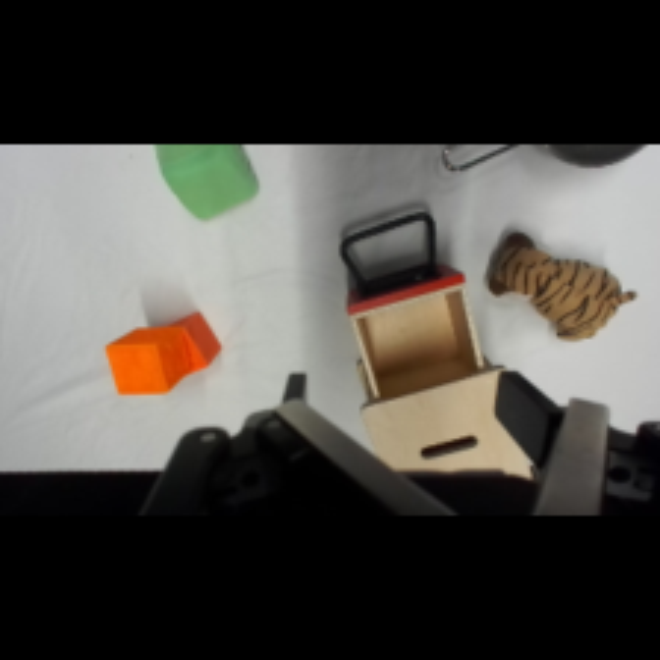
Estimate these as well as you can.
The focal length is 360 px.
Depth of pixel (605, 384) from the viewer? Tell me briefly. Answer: Pixel (605, 384) lies at roughly 48.2 cm from the camera.
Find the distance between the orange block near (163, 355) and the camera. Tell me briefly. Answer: Seen from the camera, the orange block near (163, 355) lies at a depth of 37.8 cm.
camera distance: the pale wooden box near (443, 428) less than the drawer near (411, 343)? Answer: Yes
